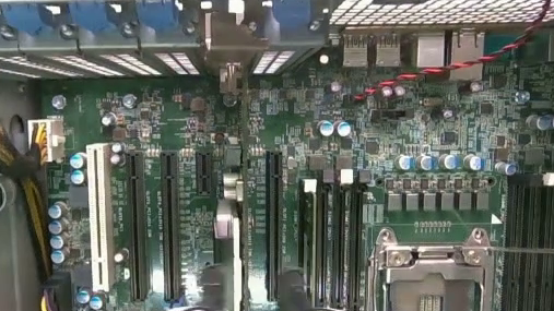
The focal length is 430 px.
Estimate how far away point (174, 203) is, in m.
0.255
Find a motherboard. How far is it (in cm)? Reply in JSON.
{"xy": [417, 199], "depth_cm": 25.2}
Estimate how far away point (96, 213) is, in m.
0.245
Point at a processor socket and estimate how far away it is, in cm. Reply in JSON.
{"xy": [435, 284], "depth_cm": 25.7}
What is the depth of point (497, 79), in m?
0.248
